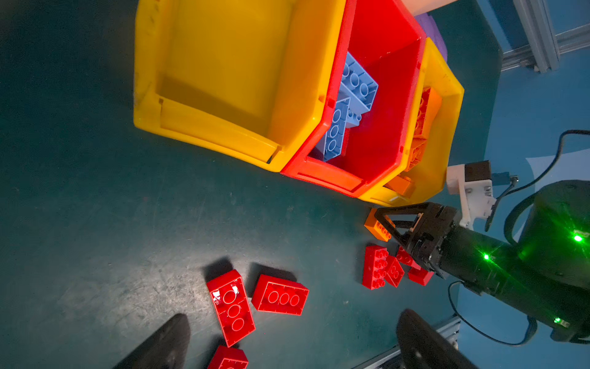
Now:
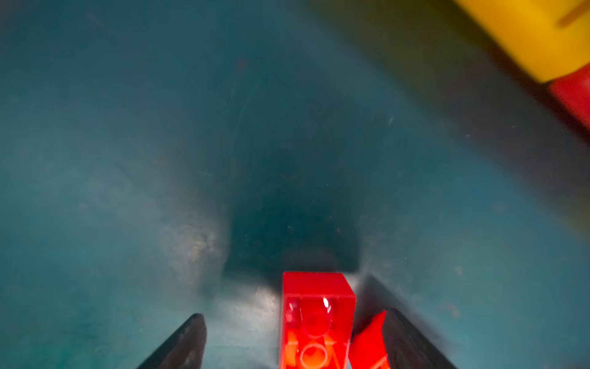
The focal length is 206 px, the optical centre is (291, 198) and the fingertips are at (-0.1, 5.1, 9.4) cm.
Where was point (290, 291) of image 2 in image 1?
[212, 289]
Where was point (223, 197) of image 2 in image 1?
[158, 263]
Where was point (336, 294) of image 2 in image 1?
[233, 279]
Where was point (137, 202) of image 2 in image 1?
[104, 291]
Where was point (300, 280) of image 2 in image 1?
[216, 281]
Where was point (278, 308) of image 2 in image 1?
[210, 301]
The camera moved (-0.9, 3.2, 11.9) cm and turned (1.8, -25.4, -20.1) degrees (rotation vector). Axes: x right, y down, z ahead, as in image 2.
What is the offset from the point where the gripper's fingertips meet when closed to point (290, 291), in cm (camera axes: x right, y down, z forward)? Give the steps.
In image 1: (212, 289)
Lens distortion: small, but non-square pixels can throw off triangulation
Depth ≈ 9.4 cm
Right of the camera ≈ 0.0 cm
Down from the camera ≈ 4.0 cm
From the fingertips = (right, down, depth) − fingertips = (0.0, 4.0, 9.4) − (-0.1, 5.1, 9.4) = (0.1, -1.1, 0.0) cm
Between the fingers? maybe
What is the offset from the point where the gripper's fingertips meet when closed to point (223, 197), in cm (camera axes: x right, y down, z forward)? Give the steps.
In image 1: (158, 263)
Lens distortion: small, but non-square pixels can throw off triangulation
Depth ≈ 10.1 cm
Right of the camera = (x − centre x) × depth ÷ focal length = (223 − 291) × 10.1 ÷ 206 = -3.3 cm
Down from the camera = (y − centre y) × depth ÷ focal length = (197 − 198) × 10.1 ÷ 206 = 0.0 cm
From the fingertips = (right, down, depth) − fingertips = (-3.3, 0.0, 10.1) − (-0.1, 5.1, 9.4) = (-3.2, -5.1, 0.7) cm
Between the fingers? no
